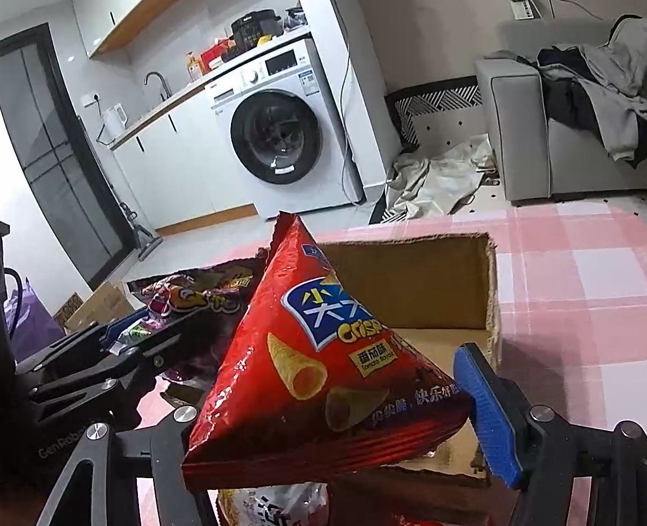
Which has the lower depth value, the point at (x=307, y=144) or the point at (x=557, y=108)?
The point at (x=557, y=108).
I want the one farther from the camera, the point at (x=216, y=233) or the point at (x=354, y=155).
The point at (x=216, y=233).
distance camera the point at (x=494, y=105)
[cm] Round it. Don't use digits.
One hundred seven centimetres.
